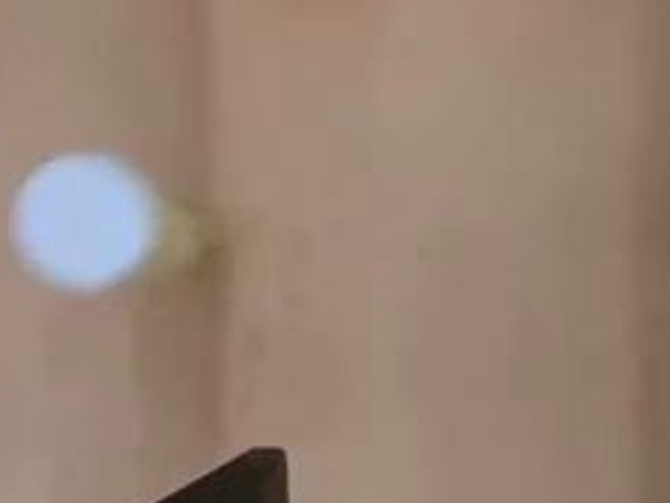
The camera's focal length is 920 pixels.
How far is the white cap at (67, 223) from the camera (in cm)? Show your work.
True span ≈ 2.9 cm
Edges: (15, 223), (163, 223)
Span in the image = 163 - 15 = 148 px
Depth = focal length · true span / span in the image = 920 · 2.9 / 148 = 18.0 cm
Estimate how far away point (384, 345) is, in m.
0.248
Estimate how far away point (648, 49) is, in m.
0.247
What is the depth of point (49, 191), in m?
0.182
